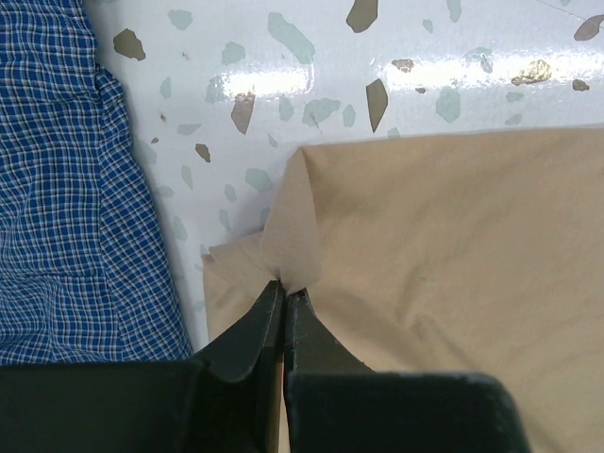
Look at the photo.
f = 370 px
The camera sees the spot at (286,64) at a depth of 19.8 centimeters.
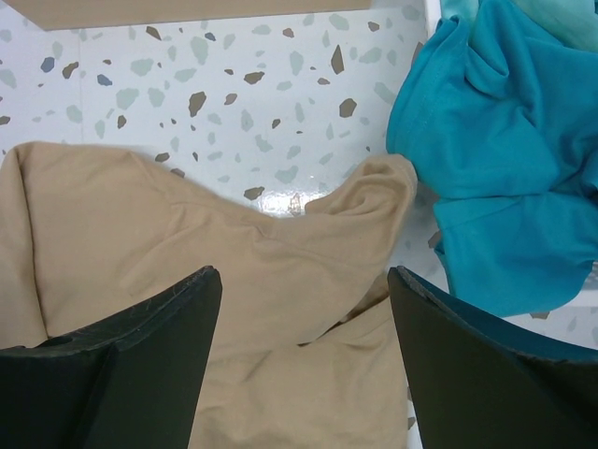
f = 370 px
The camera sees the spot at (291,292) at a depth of 29.9 centimeters.
